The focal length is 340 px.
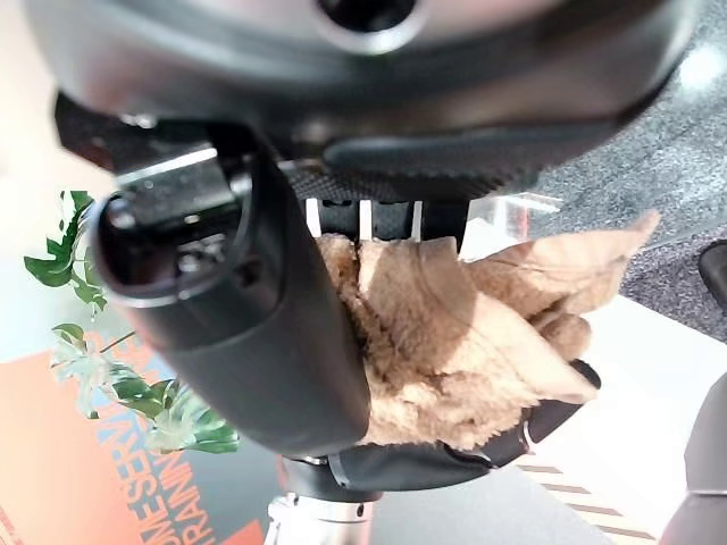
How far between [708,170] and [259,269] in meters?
0.658

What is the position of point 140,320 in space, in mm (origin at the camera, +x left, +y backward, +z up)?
(43, -66, -7)

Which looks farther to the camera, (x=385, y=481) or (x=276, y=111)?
(x=385, y=481)

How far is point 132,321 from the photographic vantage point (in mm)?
68

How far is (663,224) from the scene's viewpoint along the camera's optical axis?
1.688 feet

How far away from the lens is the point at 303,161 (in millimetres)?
63

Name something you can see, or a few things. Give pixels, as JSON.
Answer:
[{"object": "cloth", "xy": [454, 341]}]

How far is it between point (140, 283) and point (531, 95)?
0.235 feet

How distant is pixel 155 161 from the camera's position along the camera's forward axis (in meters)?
0.055

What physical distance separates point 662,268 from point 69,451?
1.632 m

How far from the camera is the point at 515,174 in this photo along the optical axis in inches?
2.57

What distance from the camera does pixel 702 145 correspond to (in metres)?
0.459

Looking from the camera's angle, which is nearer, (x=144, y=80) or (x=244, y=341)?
(x=144, y=80)

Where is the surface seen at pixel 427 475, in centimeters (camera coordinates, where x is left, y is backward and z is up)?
(-3.2, -16.4, -9.3)

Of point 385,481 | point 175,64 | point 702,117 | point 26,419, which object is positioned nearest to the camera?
point 175,64

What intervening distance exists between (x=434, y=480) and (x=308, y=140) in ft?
0.552

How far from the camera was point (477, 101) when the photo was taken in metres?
0.049

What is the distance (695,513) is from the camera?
192 mm
